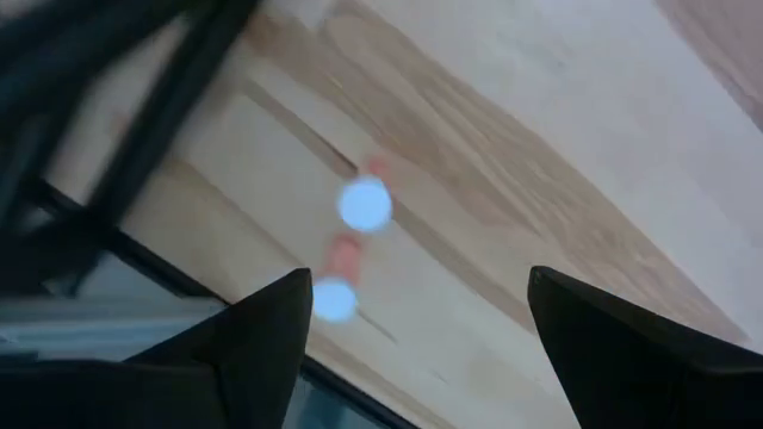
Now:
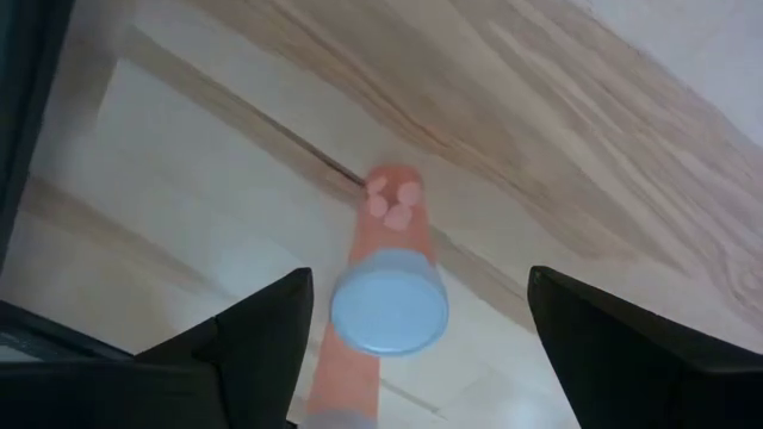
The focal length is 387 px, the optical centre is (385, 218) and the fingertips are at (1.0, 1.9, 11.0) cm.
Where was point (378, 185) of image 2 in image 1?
[365, 169]
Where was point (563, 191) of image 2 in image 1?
[467, 179]
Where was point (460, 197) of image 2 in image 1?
[410, 179]
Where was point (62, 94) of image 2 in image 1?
[204, 108]
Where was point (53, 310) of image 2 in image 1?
[151, 238]
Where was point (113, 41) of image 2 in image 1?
[237, 83]
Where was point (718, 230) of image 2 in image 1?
[555, 210]
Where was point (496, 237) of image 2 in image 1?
[430, 206]
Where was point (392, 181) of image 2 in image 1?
[373, 166]
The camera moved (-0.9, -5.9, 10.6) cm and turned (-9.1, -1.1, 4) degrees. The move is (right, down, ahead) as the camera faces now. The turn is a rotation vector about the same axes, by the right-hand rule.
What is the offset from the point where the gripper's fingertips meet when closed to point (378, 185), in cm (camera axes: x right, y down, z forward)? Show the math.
Match in image 1: (365, 169)
Lens distortion: small
Without the rotation = (365, 169) rotated by (9.1, 1.1, -4) degrees = (366, 106)
Disparity in y = 106 - 185 = -79 px
Pixels from centre = 106 - 218 = -112 px
Depth = (focal length * move down - pixels from centre * move ahead) / disparity = (387 * (-5.9) - (-112) * 10.6) / (-79) = (-2283.3 - (-1187.2)) / (-79) = -1096.1 / (-79) = 13.9 cm
Right of the camera = (x - centre x) * depth / focal length = (378 - 385) * 13.9 / 387 = -0.3 cm
Down from the camera = (y - centre y) * depth / focal length = (185 - 218) * 13.9 / 387 = -1.2 cm
From the fingertips = (right, down, depth) - fingertips = (-0.3, -1.2, 13.9) - (1.0, 1.9, 11.0) = (-1.3, -3.1, 2.9) cm
Would the fingertips close on that exact spot? no
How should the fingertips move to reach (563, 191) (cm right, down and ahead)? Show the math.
Match in image 1: (467, 179)
Lens distortion: small
Without the rotation = (467, 179) rotated by (9.1, 1.1, -4) degrees = (472, 109)
Disparity in x = 472 - 563 = -91 px
Pixels from centre = 472 - 385 = 87 px
Depth = (focal length * move right - pixels from centre * move ahead) / disparity = (387 * (-0.9) - 87 * 10.6) / (-91) = (-348.3 - 922.2) / (-91) = -1270.5 / (-91) = 14.0 cm
Right of the camera = (x - centre x) * depth / focal length = (563 - 385) * 14.0 / 387 = 6.4 cm
Down from the camera = (y - centre y) * depth / focal length = (191 - 218) * 14.0 / 387 = -1.0 cm
From the fingertips = (right, down, depth) - fingertips = (6.4, -1.0, 14.0) - (1.0, 1.9, 11.0) = (5.4, -2.9, 3.0) cm
Would the fingertips close on that exact spot? no
